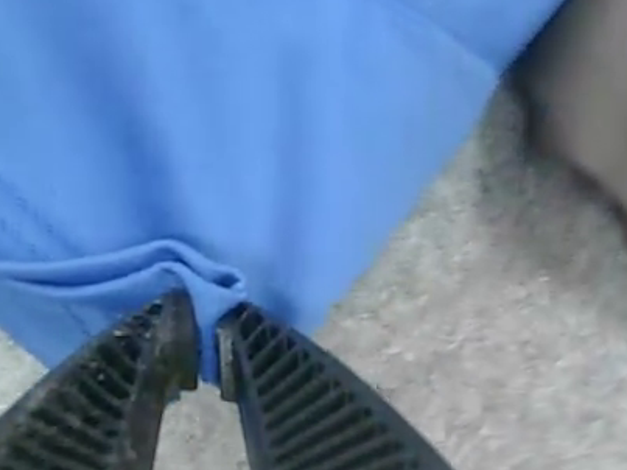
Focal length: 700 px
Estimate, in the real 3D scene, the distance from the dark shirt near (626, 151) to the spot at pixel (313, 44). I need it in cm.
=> approx. 6.7 cm
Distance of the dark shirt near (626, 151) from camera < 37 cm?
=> yes
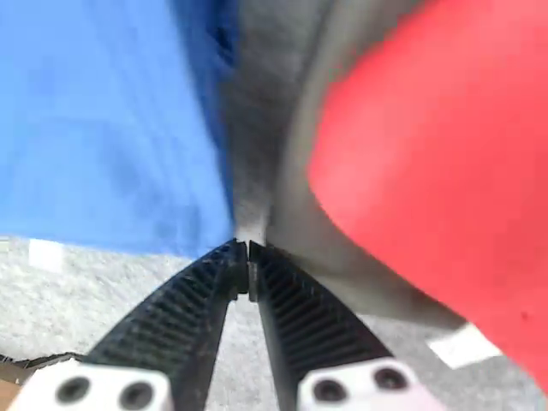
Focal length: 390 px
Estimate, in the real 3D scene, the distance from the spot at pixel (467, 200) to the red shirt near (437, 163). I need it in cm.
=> approx. 1.1 cm
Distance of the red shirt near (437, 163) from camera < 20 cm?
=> yes
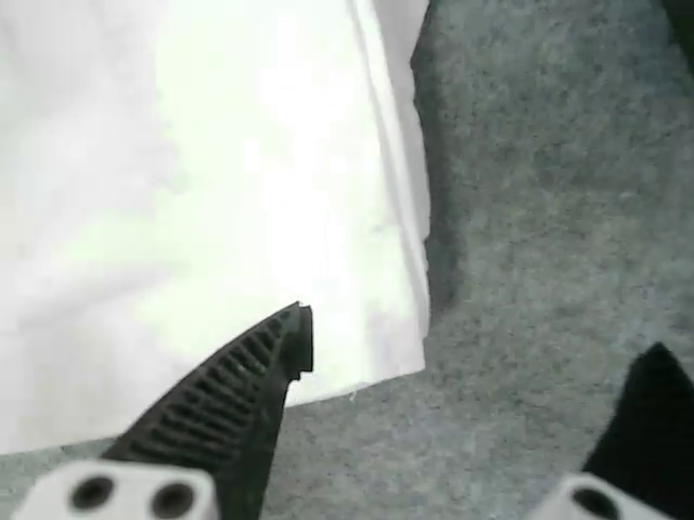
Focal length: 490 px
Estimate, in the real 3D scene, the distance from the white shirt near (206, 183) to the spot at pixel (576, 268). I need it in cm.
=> approx. 12.0 cm
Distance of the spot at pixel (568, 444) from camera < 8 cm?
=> no
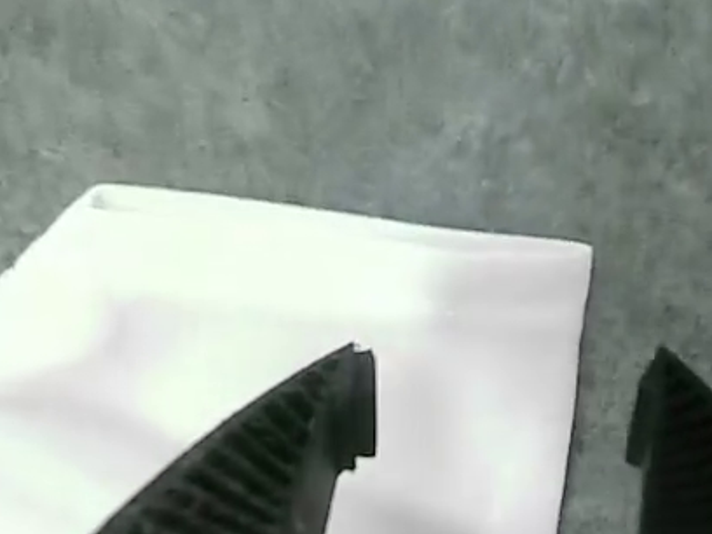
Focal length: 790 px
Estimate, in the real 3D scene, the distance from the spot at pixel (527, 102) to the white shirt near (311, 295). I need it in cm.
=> approx. 5.2 cm
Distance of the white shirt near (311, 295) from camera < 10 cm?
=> no
